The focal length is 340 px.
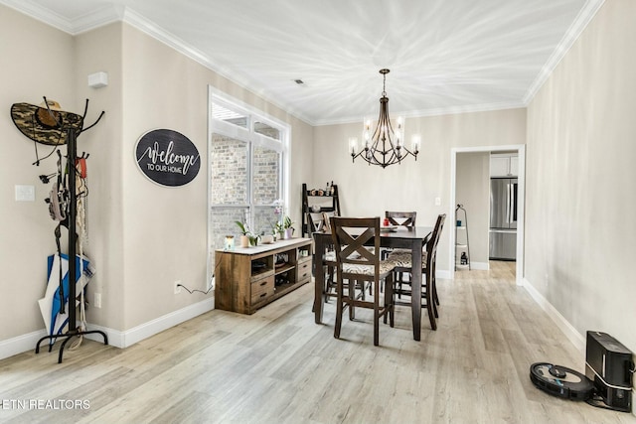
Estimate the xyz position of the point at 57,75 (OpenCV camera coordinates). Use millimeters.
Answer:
(-2143, -1119, 2779)

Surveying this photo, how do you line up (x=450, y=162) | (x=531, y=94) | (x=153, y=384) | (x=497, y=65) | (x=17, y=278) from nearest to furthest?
(x=153, y=384)
(x=17, y=278)
(x=497, y=65)
(x=531, y=94)
(x=450, y=162)

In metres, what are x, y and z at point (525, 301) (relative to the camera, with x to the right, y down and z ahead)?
(2.48, 1.07, 4.05)

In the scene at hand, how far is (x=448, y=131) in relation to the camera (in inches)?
208

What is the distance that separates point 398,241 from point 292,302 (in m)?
1.60

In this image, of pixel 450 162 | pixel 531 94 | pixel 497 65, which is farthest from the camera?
pixel 450 162

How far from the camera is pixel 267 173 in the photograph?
4.96m

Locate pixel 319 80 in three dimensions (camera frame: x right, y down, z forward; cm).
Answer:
(2, -158, 407)

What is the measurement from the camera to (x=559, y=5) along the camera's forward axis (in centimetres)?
252

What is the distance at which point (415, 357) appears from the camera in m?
2.54

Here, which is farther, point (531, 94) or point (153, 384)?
point (531, 94)

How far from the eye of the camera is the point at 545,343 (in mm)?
2820

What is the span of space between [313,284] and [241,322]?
67.9 inches

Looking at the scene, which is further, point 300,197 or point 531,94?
point 300,197

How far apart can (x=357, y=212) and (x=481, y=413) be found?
4132 mm

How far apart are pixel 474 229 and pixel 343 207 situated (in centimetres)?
249

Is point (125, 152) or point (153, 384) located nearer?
point (153, 384)

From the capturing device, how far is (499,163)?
6.83 meters

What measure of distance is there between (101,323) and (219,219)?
1.53 metres

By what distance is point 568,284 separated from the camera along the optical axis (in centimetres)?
302

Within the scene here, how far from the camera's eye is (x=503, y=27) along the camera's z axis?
281 cm

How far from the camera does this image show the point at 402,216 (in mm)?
4773

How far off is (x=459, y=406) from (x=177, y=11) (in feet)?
11.1
